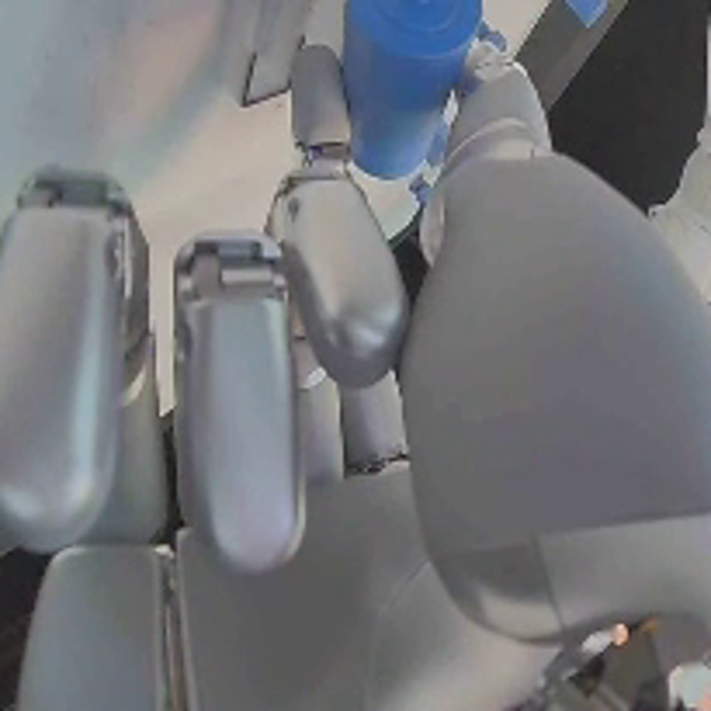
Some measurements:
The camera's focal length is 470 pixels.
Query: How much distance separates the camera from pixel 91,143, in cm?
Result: Roughly 11.0cm from the viewpoint.
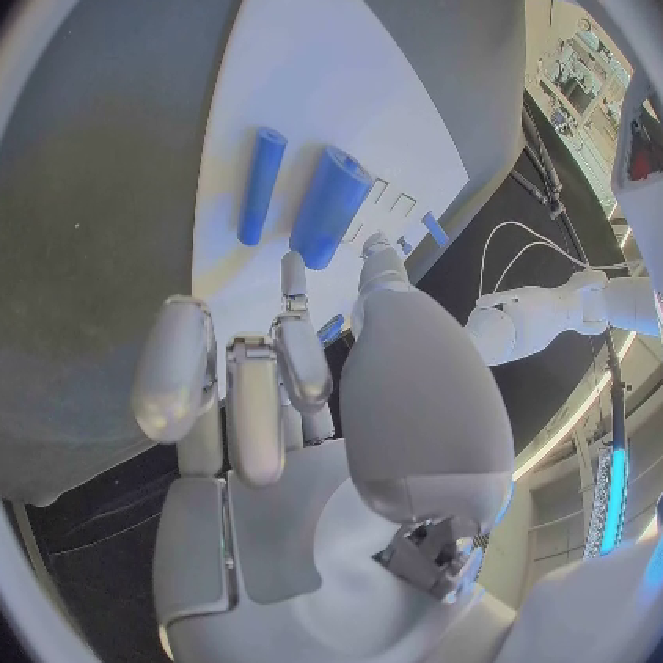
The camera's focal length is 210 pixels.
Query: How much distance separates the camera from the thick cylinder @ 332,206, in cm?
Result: Roughly 10.8cm from the viewpoint.
